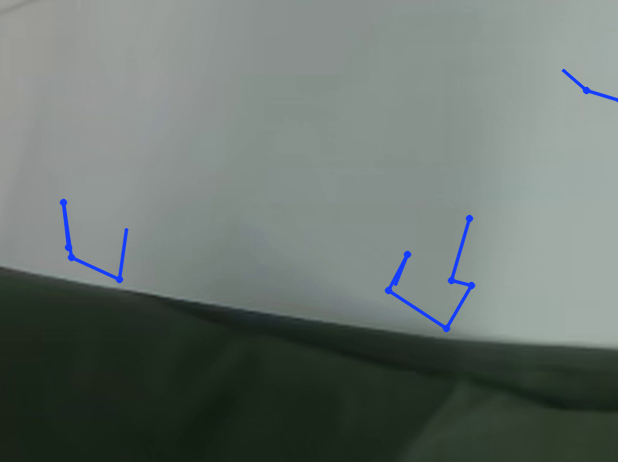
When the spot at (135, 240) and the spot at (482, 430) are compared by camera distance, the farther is the spot at (135, 240).
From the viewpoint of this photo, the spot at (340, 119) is 20.8 inches away.
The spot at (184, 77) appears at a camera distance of 24.8 inches.
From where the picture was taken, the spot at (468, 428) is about 15.7 inches away.
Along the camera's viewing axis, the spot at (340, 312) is 19.2 inches out.
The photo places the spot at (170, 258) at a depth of 23.1 inches.
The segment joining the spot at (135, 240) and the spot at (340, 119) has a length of 5.2 inches.
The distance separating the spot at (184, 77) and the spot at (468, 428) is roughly 11.0 inches.
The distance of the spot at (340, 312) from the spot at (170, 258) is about 4.8 inches.
